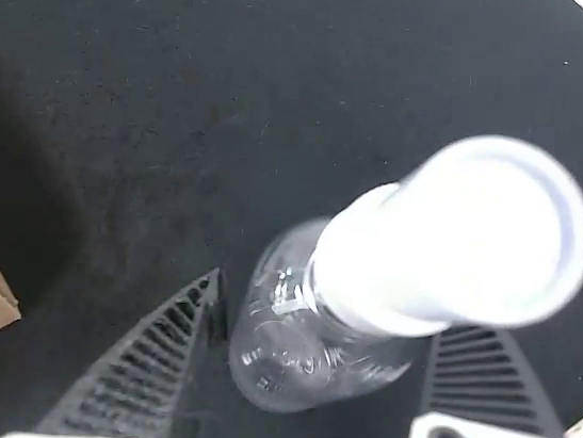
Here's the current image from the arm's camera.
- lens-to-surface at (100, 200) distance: 19 cm
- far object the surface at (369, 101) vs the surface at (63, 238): the surface at (369, 101)
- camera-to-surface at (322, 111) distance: 23 cm
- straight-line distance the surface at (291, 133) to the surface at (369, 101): 5 cm
